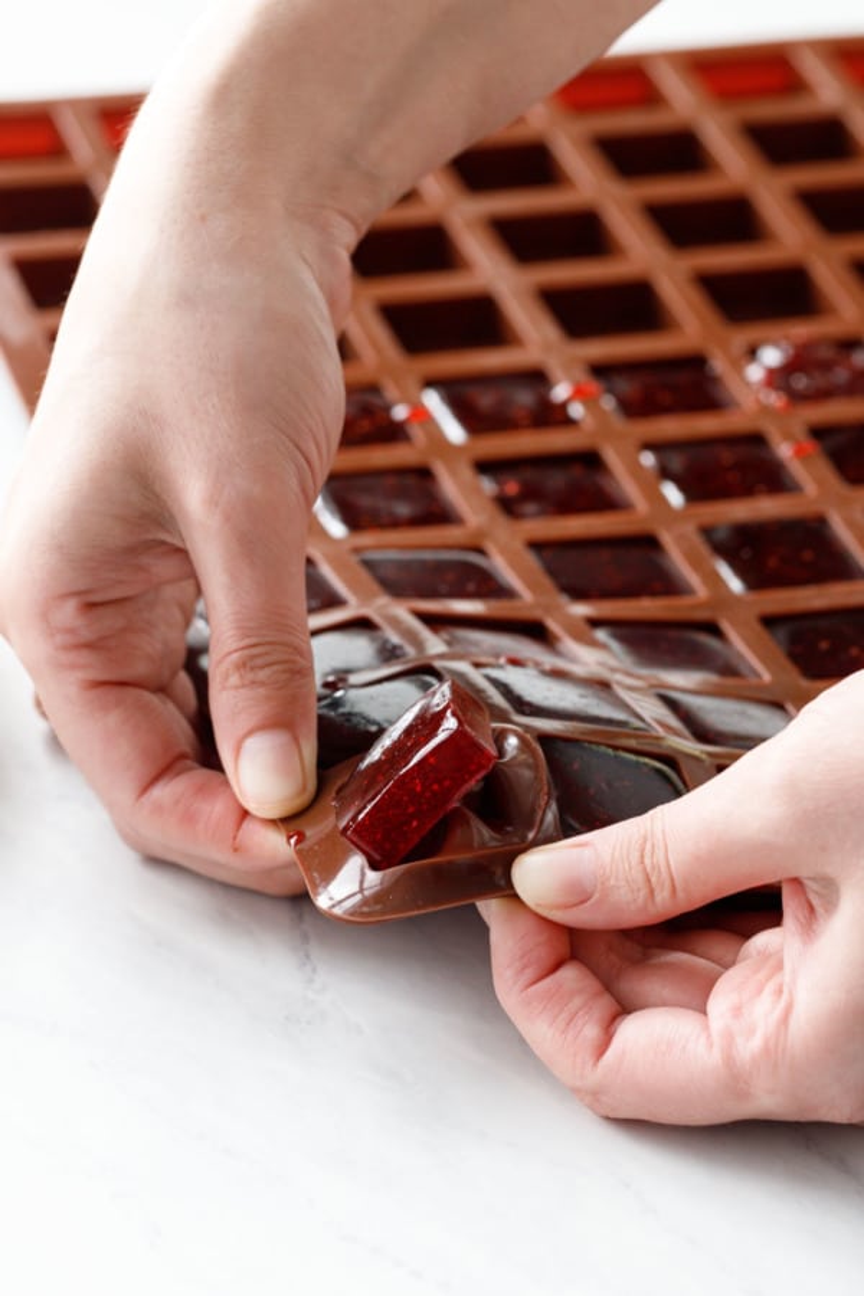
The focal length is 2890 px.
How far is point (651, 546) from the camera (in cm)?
44.4
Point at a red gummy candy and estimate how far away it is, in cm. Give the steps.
Position in the image: (415, 774)
Opposite edges: (357, 848), (475, 699)
Apparent size = sqrt((475 - 357)^2 + (848 - 699)^2) = 190 px
Actual size: about 2.3 cm
Depth = focal length * actual size / apparent size = 2890 * 2.3 / 190 = 35.0 cm
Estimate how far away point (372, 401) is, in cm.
47.2
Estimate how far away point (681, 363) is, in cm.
48.8
